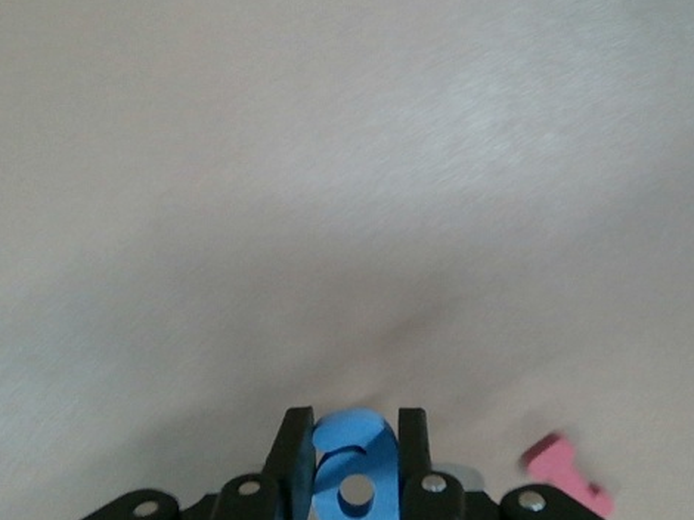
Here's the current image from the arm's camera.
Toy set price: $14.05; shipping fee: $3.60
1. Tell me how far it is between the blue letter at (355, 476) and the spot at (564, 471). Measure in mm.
76 mm
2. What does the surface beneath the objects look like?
Plain, smooth and light grey
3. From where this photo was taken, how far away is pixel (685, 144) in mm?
180 mm
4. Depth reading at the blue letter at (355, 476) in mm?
159 mm
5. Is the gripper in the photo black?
Yes, it is black
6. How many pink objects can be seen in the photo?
One
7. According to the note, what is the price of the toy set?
The toy set costs $14.05.
